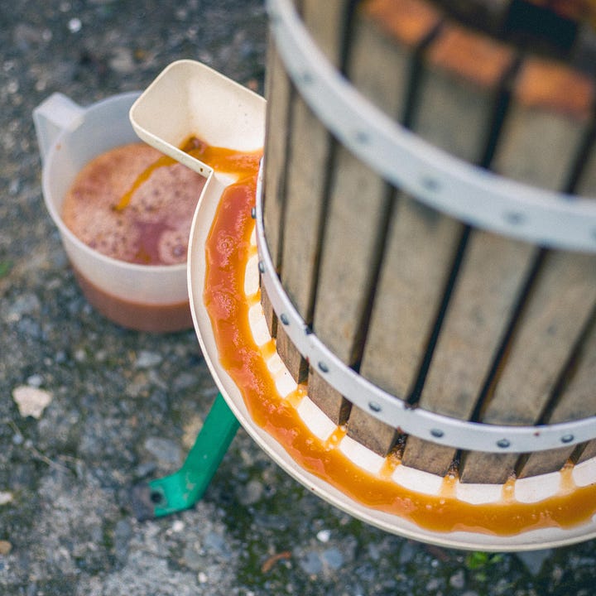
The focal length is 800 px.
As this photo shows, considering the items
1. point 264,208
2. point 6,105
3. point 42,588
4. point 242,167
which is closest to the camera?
point 264,208

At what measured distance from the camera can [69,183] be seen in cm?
225

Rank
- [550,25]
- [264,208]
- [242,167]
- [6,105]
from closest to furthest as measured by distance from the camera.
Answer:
[550,25]
[264,208]
[242,167]
[6,105]

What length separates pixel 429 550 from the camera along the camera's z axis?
1.97 metres

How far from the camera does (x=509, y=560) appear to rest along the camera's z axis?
1.96 metres

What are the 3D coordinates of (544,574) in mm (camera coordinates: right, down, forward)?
(596, 670, 1925)

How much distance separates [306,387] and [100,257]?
2.58 feet

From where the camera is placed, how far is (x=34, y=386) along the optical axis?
2.17 m

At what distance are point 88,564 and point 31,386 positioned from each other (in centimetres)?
52

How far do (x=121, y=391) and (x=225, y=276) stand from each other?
0.87m

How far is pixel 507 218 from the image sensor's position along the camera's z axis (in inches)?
32.2

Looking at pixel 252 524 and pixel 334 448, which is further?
pixel 252 524

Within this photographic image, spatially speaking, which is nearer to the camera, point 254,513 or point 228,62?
point 254,513

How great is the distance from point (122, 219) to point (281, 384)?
1.00 metres

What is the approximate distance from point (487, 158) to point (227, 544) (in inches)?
56.0

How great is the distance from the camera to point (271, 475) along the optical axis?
81.0 inches

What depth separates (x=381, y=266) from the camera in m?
1.01

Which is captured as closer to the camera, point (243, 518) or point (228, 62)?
point (243, 518)

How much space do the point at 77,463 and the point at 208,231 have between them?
0.92 metres

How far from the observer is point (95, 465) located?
6.78 feet

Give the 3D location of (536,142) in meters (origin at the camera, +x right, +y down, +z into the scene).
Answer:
(0.23, -0.15, 0.78)

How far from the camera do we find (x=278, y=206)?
1156mm

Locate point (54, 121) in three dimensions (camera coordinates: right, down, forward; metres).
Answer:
(-0.66, -0.48, 2.17)
